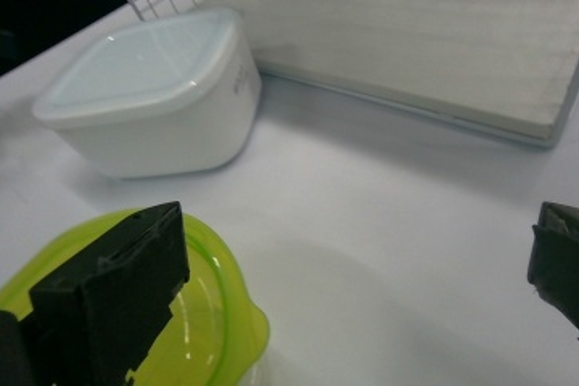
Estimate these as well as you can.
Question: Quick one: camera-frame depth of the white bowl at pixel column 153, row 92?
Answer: About 18.7 centimeters from the camera.

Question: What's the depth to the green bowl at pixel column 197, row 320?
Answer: Somewhere near 16.4 centimeters.

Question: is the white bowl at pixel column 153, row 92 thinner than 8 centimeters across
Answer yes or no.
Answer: No.

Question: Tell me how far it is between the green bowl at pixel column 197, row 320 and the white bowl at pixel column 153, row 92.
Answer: About 12.1 centimeters, straight-line.

